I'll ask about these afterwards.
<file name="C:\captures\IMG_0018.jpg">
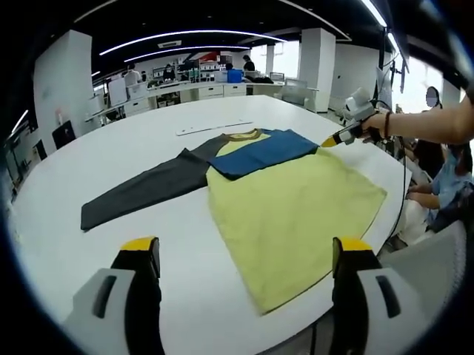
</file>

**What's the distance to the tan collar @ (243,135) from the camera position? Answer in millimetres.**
477 mm

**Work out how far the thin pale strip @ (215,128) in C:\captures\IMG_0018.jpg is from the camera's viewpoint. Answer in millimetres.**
540 mm

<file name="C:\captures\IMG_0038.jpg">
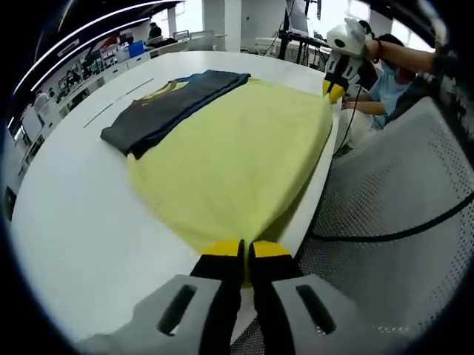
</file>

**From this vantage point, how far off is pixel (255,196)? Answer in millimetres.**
151 mm

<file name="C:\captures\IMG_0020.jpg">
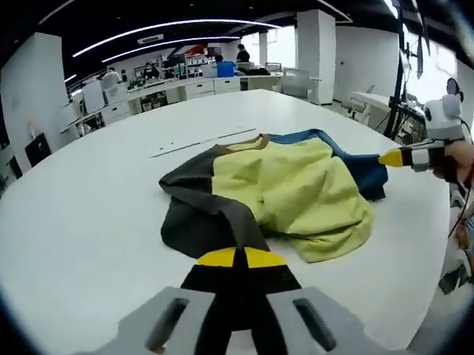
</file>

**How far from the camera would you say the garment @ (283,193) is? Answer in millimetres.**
193 mm

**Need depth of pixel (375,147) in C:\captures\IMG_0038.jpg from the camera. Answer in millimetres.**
143 mm

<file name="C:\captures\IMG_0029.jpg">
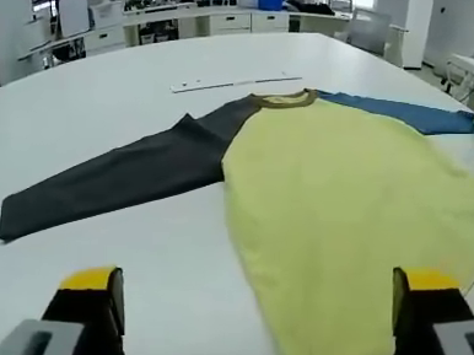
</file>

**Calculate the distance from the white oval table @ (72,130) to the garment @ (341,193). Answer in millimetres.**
438 mm

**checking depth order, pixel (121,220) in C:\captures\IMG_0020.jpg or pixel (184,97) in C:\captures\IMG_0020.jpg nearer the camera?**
pixel (121,220) in C:\captures\IMG_0020.jpg

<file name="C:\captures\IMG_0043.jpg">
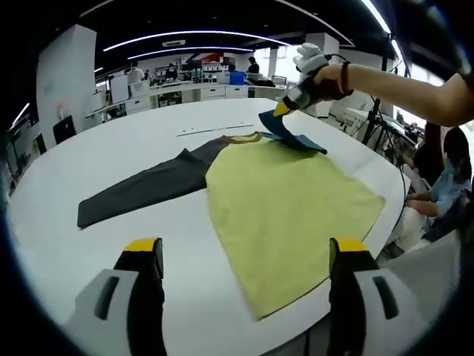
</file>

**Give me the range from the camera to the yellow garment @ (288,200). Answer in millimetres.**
273 mm

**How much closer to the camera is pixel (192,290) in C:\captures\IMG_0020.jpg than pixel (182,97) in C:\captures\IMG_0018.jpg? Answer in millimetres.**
3983 mm

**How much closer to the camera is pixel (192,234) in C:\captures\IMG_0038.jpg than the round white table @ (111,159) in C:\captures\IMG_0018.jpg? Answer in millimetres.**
242 mm

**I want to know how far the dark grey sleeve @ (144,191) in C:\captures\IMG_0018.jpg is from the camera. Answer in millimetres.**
266 mm

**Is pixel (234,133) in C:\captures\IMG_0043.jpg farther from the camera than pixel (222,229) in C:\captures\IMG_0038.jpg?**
yep

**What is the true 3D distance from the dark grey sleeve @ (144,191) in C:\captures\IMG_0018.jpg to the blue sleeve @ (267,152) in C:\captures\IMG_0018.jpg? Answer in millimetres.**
296 mm

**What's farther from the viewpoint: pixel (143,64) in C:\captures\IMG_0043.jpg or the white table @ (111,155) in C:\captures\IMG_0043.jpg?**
pixel (143,64) in C:\captures\IMG_0043.jpg

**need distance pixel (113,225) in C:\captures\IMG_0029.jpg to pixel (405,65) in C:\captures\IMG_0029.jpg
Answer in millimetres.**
4743 mm

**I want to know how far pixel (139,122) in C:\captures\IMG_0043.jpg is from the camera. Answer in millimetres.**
648 mm

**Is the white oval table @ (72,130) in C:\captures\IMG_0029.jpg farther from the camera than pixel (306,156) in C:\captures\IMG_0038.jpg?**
yep

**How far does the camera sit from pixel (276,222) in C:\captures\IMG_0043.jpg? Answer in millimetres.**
233 mm

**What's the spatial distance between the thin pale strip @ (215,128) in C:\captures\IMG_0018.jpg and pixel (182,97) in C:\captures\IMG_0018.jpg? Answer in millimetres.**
4458 mm

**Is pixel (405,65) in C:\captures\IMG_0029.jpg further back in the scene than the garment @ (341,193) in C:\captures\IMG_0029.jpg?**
yep

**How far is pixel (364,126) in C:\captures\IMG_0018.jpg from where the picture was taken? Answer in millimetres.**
292 mm

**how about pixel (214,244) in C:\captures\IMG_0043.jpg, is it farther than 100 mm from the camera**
yep

